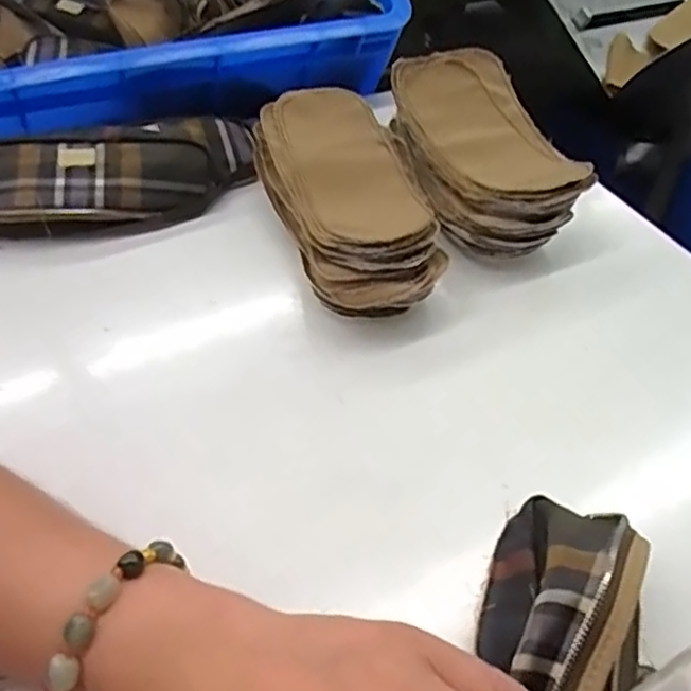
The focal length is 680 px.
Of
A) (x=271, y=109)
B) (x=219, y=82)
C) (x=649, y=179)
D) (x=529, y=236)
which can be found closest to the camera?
(x=529, y=236)

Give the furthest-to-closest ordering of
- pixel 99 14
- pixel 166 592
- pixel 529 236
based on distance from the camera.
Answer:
1. pixel 99 14
2. pixel 529 236
3. pixel 166 592

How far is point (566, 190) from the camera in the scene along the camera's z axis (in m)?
0.451

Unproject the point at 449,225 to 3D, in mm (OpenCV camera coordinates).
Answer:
(73, -84, 480)

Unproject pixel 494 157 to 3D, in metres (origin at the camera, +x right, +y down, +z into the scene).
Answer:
(0.114, -0.144, 0.523)

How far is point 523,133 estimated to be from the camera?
1.750 ft

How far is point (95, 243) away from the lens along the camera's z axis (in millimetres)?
480

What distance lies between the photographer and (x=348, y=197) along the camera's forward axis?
0.466 metres

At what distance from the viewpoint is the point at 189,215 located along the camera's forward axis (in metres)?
0.506

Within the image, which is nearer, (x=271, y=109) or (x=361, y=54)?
(x=271, y=109)

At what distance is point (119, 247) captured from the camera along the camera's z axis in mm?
480

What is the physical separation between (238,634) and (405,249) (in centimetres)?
25.5

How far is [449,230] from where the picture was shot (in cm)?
48.1

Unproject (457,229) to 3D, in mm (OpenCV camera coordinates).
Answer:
(78, -81, 479)

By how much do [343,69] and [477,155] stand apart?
0.190m

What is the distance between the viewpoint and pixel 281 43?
1.831 feet

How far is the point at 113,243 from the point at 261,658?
336 millimetres

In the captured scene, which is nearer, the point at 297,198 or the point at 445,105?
the point at 297,198

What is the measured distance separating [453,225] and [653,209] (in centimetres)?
85.5

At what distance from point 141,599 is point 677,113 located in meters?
1.162

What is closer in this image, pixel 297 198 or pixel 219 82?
pixel 297 198

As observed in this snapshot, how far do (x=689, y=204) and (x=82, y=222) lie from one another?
1.013 metres

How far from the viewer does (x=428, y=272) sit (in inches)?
16.65
